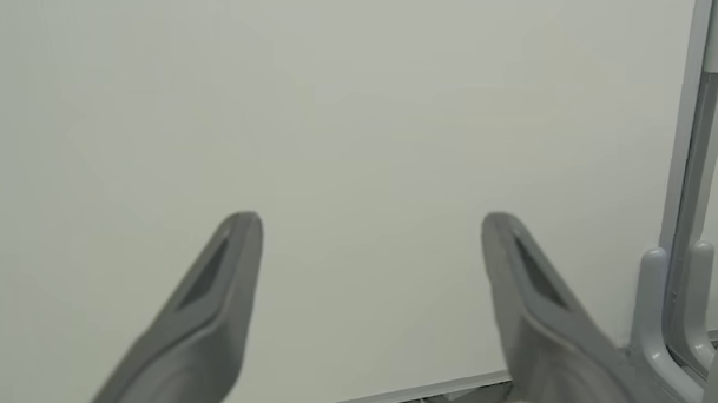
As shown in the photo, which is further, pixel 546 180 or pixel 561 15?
pixel 546 180

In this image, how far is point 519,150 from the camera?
70.3cm

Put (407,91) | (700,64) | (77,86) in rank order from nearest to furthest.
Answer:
(77,86), (407,91), (700,64)

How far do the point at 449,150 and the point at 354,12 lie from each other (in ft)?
0.64

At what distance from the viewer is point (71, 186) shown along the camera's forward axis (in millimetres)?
619

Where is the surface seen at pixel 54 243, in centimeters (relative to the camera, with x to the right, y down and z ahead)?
(-32.6, 4.5, 63.7)

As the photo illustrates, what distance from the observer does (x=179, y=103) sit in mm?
609

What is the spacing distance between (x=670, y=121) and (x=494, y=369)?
414 mm

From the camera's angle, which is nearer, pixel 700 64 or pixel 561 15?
pixel 561 15

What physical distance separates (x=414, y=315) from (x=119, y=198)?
38.4 cm

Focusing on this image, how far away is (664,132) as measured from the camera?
2.412ft

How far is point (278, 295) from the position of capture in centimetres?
70.8

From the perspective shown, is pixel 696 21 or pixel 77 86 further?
pixel 696 21

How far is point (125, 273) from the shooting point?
664mm

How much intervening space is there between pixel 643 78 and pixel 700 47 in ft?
0.29

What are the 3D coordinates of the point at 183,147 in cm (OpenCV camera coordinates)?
(-18.6, -5.8, 62.6)

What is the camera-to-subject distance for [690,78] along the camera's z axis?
2.345ft

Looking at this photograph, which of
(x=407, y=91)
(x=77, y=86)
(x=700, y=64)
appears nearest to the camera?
(x=77, y=86)

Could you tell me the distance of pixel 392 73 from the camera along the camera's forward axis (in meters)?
0.64

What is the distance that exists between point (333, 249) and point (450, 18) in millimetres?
301

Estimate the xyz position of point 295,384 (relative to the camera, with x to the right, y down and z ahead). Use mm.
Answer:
(-81, 238, 761)

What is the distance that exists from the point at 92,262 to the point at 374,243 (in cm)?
31.9

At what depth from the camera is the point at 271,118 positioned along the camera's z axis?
63.2 cm
